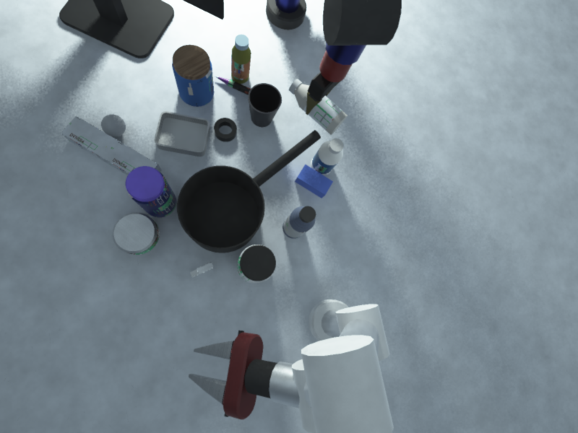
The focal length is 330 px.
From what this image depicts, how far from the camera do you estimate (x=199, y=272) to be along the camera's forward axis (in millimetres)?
695

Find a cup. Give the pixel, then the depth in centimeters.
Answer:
(264,102), 79.2 centimeters

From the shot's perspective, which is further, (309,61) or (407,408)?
(309,61)

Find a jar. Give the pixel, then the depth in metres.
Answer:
[151,191], 0.585 metres

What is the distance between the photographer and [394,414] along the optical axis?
71.7cm

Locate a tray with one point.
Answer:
(182,133)

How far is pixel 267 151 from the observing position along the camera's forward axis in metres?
0.793

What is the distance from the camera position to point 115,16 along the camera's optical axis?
0.761 m

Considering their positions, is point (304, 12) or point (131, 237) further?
point (304, 12)

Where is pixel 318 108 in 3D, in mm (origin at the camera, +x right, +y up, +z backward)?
(61, 224, -685)

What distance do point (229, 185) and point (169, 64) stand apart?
1.101ft

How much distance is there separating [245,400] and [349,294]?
340 mm

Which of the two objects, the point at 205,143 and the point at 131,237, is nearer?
the point at 131,237

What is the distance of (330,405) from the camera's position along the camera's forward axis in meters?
0.289

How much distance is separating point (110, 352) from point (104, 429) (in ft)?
0.443

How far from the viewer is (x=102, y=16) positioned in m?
0.780

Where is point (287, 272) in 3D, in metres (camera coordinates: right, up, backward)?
(-0.002, -0.126, -0.741)

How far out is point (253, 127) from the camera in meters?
0.800

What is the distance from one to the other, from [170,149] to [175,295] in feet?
1.052

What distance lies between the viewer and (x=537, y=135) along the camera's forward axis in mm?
948
